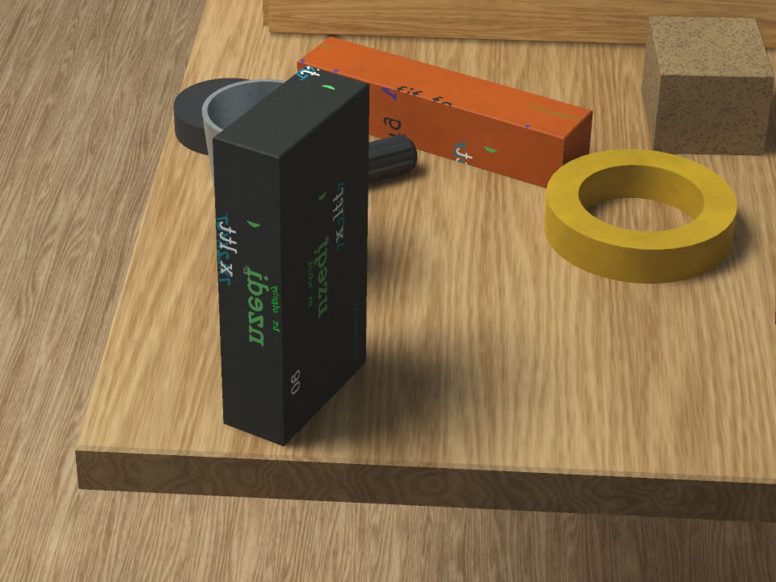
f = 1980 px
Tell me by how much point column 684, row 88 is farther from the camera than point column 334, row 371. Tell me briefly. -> Around 0.20 m, I think.
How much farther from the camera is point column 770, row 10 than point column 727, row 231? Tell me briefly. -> Depth difference is 0.22 m.
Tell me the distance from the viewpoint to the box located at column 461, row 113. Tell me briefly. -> Approximately 1.25 m.
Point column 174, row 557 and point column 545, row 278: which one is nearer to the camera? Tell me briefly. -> Looks like point column 545, row 278.
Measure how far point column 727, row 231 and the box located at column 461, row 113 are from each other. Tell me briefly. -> Around 0.19 m.
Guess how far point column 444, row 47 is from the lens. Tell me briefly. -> It's roughly 1.40 m from the lens.
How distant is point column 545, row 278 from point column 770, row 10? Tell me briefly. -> Roughly 0.34 m in a straight line.
